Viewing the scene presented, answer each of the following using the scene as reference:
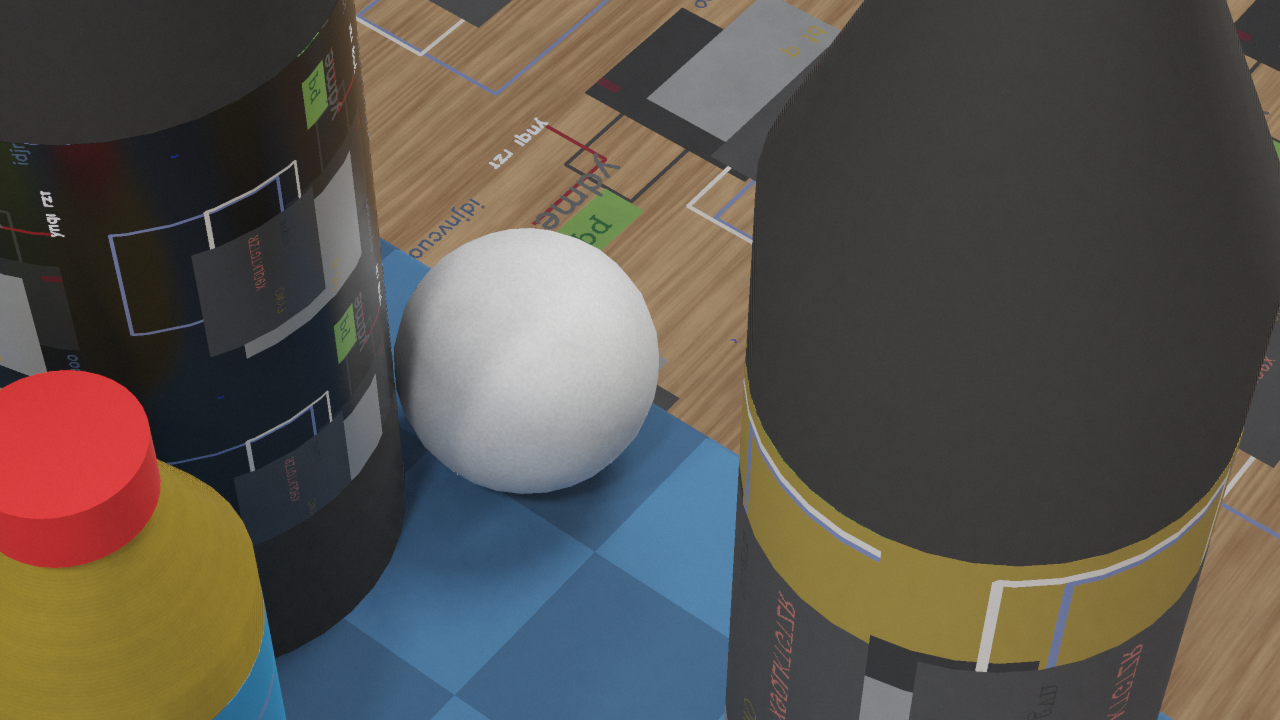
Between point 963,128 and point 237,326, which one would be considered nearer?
point 963,128

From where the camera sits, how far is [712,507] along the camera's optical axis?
0.557 meters

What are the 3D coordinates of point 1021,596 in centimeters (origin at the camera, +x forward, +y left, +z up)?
(36.9, -5.5, -3.4)

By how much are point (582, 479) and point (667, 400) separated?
116.7 cm

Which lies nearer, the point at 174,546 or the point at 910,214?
the point at 910,214

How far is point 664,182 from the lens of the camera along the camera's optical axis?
1.840 metres

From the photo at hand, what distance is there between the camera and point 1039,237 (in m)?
0.325

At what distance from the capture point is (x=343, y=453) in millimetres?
503

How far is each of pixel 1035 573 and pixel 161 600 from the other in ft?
0.472

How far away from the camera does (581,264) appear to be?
1.741 ft

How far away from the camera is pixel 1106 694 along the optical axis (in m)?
0.398

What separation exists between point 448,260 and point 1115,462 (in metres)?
0.219

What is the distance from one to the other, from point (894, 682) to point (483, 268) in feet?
0.550

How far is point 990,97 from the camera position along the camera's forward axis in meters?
0.319

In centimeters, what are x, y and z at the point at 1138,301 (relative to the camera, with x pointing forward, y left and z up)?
(33.1, -6.5, 0.8)

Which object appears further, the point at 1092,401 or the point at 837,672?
the point at 837,672

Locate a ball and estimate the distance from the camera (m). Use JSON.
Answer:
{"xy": [526, 361], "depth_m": 0.518}

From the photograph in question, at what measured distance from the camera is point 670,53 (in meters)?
1.927
